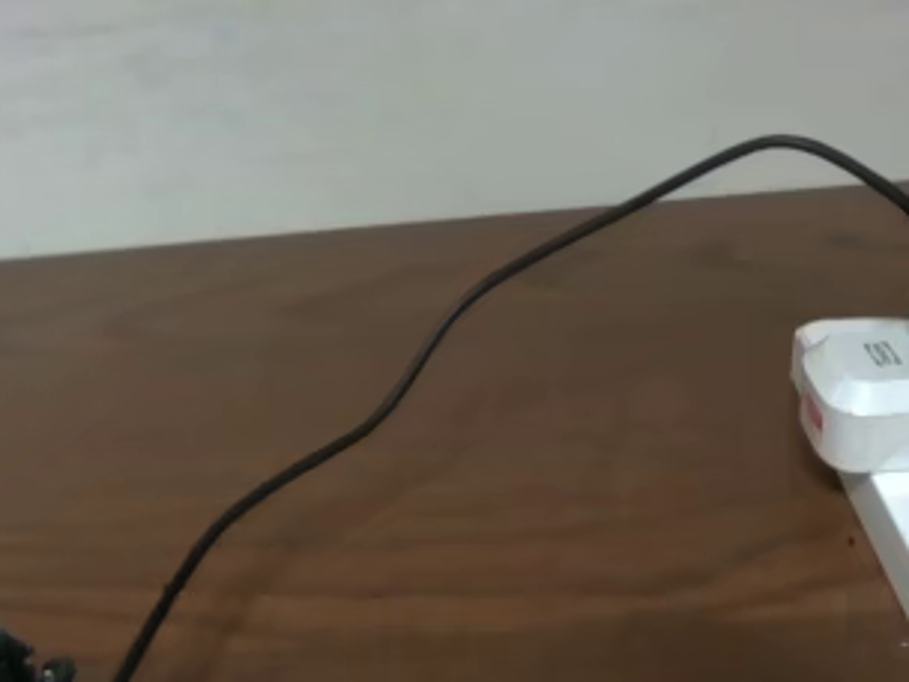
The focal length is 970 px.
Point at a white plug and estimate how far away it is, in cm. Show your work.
Position in the image: (904, 402)
Edges: (907, 321), (907, 468)
Apparent size = 468 − 321 = 147 px
Physical size ≈ 5.2 cm
Depth = focal length × physical size / apparent size = 970 × 5.2 / 147 = 34.3 cm
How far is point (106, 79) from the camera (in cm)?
57.8
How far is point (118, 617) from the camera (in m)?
0.347
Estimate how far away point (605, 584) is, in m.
0.335
